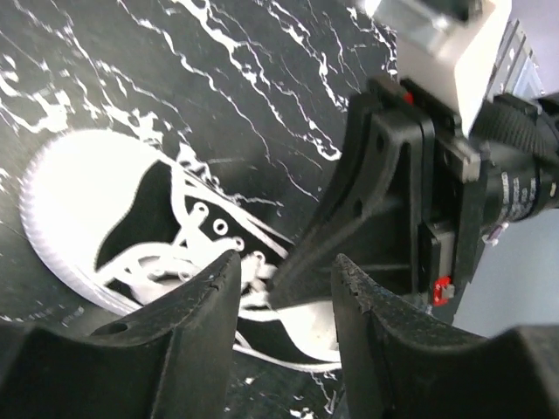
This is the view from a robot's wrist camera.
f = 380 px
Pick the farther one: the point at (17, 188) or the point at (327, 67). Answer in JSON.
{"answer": "point at (327, 67)"}

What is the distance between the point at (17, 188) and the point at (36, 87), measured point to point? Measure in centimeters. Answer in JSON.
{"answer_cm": 6.0}

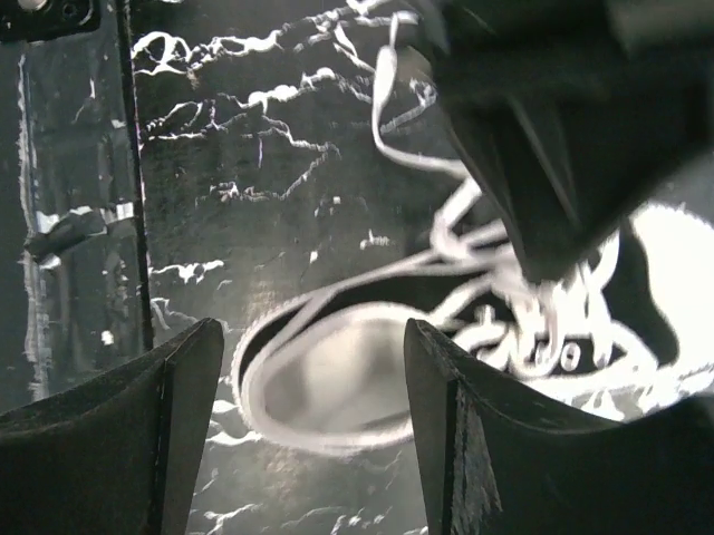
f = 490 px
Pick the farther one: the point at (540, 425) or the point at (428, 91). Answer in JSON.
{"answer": "point at (428, 91)"}

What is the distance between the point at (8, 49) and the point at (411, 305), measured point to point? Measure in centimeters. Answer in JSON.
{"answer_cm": 29.9}

